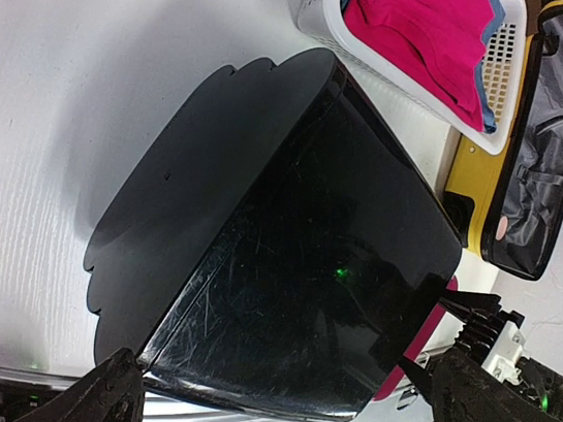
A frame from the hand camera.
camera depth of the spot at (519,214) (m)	0.680
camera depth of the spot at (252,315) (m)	0.151
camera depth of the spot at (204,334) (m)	0.140
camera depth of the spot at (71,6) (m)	0.211
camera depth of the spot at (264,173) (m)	0.136
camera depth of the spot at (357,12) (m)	0.260
